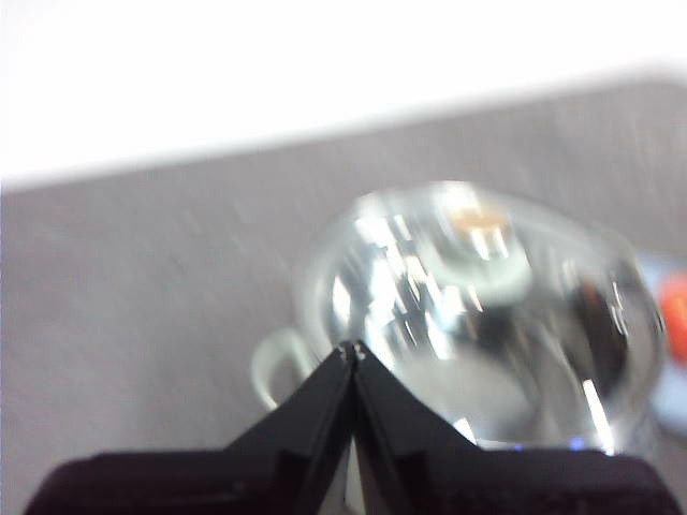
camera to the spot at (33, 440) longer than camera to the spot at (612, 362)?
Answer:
yep
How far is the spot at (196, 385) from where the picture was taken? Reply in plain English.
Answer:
Looking through the camera, the spot at (196, 385) is about 446 mm away.
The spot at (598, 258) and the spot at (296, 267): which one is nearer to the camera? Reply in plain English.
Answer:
In this photo, of the spot at (598, 258) and the spot at (296, 267), the one closer to the camera is the spot at (598, 258).
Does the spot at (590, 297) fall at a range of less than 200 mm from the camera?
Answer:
nope
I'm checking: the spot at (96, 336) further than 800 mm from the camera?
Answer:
nope
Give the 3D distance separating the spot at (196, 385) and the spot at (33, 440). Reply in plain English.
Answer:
The spot at (196, 385) and the spot at (33, 440) are 134 mm apart.
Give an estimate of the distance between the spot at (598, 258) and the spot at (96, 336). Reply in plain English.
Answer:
The straight-line distance between the spot at (598, 258) and the spot at (96, 336) is 468 mm.
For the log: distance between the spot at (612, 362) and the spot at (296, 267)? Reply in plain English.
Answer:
The Euclidean distance from the spot at (612, 362) to the spot at (296, 267) measures 353 mm.
